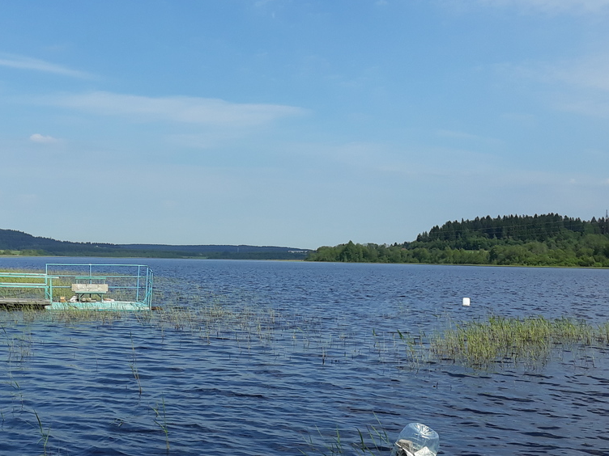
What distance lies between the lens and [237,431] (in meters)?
13.2

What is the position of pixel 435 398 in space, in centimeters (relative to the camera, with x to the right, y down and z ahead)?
(304, 416, 1738)

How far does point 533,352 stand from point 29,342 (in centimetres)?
1738

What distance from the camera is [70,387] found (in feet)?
51.8

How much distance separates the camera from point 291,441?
12740 millimetres

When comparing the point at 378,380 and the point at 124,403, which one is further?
the point at 378,380

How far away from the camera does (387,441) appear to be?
42.8ft

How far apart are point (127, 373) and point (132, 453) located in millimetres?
7324

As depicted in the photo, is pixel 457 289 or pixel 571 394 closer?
pixel 571 394

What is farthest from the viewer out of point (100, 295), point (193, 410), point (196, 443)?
point (100, 295)

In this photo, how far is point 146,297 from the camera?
130 ft

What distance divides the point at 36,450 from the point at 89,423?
208cm

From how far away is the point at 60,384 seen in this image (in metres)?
16.1

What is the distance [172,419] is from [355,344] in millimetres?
13726

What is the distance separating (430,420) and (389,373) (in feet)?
18.0

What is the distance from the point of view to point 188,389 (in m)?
16.7

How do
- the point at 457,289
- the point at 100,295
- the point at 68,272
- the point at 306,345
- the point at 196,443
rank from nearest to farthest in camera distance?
the point at 196,443 → the point at 306,345 → the point at 100,295 → the point at 68,272 → the point at 457,289

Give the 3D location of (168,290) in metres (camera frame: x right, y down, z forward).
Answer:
(-11.31, 5.27, 55.73)

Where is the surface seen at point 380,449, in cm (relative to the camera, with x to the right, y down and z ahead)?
(127, 394, 1252)

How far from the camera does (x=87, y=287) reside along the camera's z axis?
35.4 metres

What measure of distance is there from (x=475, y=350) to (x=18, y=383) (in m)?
15.0

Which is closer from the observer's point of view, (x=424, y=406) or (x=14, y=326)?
(x=424, y=406)

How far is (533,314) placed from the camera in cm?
4210
